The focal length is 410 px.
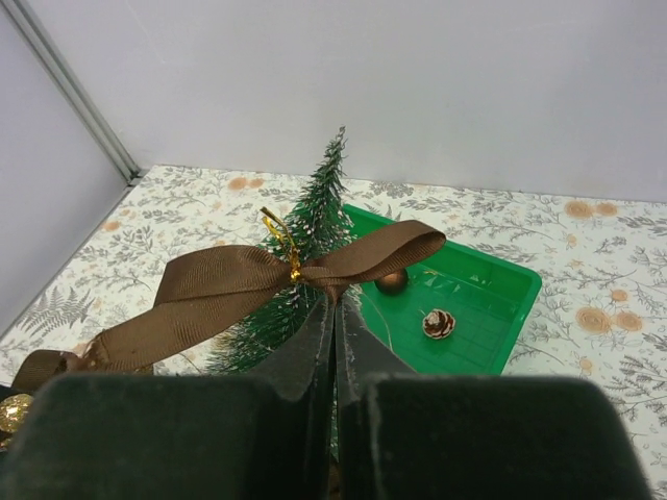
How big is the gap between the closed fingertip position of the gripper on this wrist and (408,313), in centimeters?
43.3

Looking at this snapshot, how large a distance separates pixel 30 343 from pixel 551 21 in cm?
86.8

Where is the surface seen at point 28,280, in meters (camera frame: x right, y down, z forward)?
(-0.586, 0.050, 0.765)

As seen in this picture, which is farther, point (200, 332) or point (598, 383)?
point (598, 383)

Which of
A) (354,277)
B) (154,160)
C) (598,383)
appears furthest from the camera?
(154,160)

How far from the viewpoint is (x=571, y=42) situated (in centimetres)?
49.2

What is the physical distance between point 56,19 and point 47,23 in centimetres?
2.9

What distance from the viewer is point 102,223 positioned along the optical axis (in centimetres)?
81.8

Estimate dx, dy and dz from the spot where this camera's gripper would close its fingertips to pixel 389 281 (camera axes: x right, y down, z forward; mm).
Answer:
(73, 18, 412)

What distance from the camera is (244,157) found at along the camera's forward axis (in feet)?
2.670

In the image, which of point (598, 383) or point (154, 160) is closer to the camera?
point (598, 383)

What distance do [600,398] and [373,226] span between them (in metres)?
0.595

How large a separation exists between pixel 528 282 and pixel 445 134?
27.1 centimetres

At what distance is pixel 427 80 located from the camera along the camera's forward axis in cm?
58.2

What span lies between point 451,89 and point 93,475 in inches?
24.96

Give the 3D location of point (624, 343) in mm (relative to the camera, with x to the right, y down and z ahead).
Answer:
(351, 109, 493)

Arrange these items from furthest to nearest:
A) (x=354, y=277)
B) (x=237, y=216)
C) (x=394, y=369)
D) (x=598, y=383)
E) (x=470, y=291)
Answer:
(x=237, y=216), (x=470, y=291), (x=598, y=383), (x=354, y=277), (x=394, y=369)

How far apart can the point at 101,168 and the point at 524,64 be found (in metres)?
0.834

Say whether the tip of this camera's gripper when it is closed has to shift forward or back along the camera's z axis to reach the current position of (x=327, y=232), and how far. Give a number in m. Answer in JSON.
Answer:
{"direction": "forward", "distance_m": 0.038}

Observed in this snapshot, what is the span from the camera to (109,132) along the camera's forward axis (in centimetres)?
85.9

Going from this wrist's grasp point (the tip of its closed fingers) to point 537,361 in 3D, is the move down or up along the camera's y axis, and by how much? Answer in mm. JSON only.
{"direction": "down", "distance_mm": 112}

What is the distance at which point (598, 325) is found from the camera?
20.19 inches

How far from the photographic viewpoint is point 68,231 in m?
0.826

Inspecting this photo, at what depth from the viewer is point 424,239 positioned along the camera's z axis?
0.476 ft

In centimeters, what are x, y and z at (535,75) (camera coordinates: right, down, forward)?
(26.1, -23.6, 53.4)

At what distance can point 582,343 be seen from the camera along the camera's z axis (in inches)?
19.74
